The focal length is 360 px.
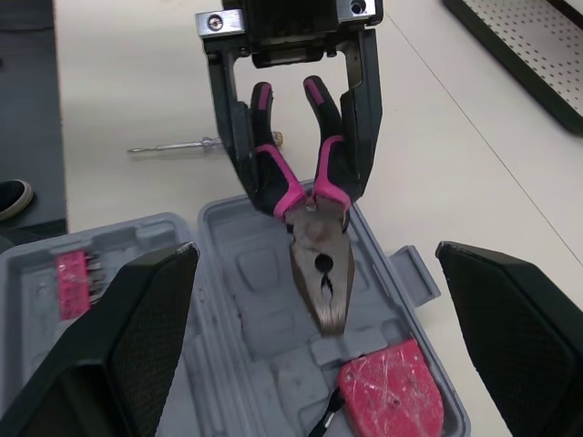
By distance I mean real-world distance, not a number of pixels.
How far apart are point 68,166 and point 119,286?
0.27 meters

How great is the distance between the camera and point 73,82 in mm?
335

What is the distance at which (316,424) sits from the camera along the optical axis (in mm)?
209

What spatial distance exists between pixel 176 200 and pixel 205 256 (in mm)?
68

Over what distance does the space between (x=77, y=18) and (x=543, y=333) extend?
491 mm

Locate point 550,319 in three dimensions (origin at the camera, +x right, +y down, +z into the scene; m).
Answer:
(0.045, 0.017, 0.061)

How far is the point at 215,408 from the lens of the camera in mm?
197

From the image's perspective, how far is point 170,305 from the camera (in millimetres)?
82

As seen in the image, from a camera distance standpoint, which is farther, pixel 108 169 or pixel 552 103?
pixel 552 103

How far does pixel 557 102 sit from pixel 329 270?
406 mm

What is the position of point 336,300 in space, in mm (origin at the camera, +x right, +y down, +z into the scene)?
(17, 30, 135)

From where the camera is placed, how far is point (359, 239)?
0.881ft

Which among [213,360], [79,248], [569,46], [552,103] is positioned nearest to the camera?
[213,360]

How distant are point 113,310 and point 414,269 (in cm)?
21.5

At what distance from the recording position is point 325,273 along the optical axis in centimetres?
14.1

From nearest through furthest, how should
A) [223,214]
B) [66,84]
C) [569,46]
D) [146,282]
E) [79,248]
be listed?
[146,282] → [79,248] → [223,214] → [66,84] → [569,46]

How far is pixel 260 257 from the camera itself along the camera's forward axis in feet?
0.85

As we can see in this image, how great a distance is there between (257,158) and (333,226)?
5.2cm

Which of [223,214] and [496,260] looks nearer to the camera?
[496,260]

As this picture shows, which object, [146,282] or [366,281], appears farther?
[366,281]

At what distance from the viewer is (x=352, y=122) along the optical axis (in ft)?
0.52

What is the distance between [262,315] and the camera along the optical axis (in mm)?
241

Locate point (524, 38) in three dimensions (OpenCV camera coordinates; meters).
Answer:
(0.295, -0.235, 0.445)
